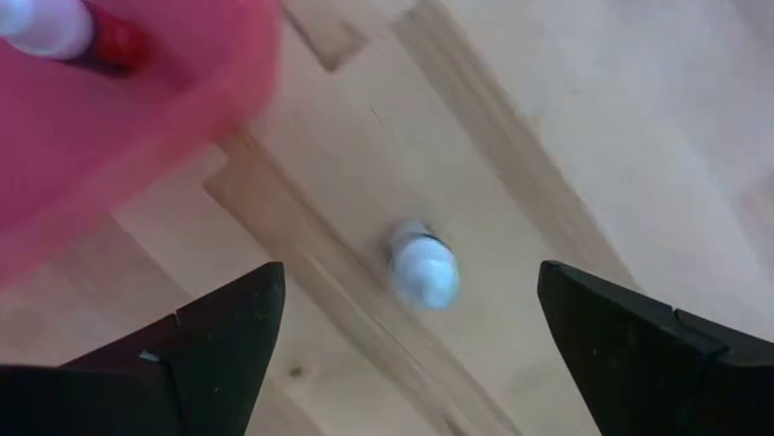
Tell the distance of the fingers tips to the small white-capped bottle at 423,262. ~1.0 centimeters
